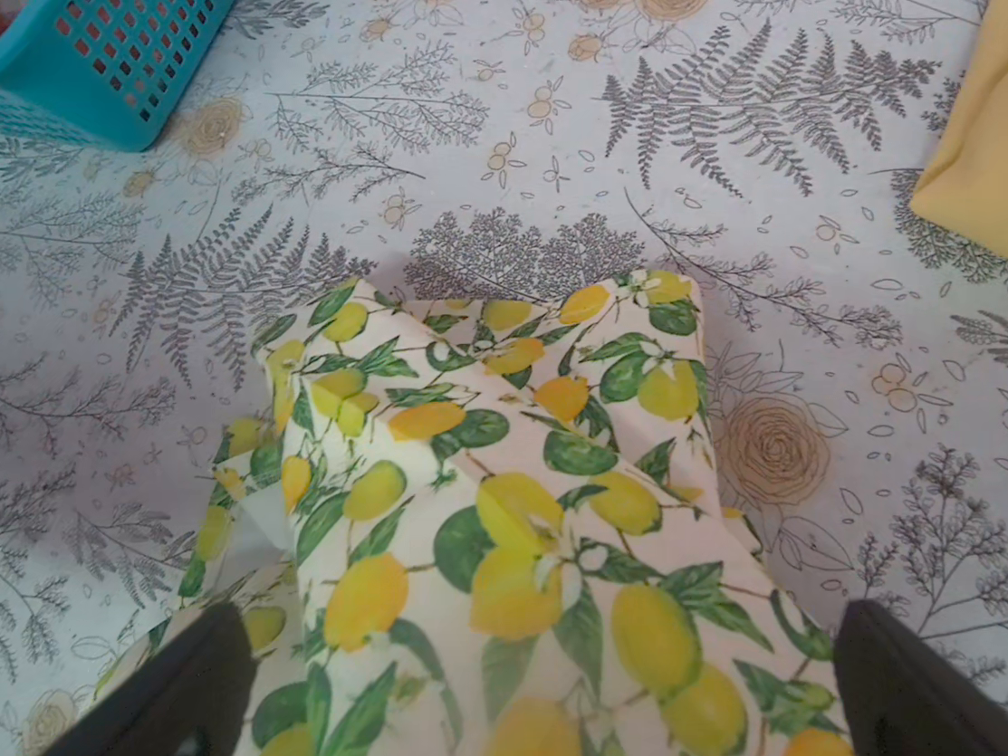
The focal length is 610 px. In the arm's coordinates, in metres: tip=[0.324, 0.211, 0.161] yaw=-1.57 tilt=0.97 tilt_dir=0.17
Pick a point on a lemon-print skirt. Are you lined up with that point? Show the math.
Lemon-print skirt: at (545, 667)
Spot straight below the gripper: (588, 639)
Offset right in the image ≈ -0.010 m
Offset up in the image ≈ -0.005 m
Image right, in the arm's axes = (cos(yaw), sin(yaw)) = (cos(-1.57), sin(-1.57)) = (0.001, -1.000)
Image up, in the arm's axes = (-sin(yaw), cos(yaw)) = (1.000, 0.001)
Move = offset right · image right + offset up · image up = -0.010 · (0.001, -1.000) + (-0.005) · (1.000, 0.001) = (-0.005, 0.010) m
New position = tip + move = (0.324, 0.211) + (-0.005, 0.010) = (0.319, 0.221) m
Distance to move = √((-0.005)² + 0.010²) = 0.011 m
Lined up (within 0.02 m)? 0.011 < 0.02, so yes
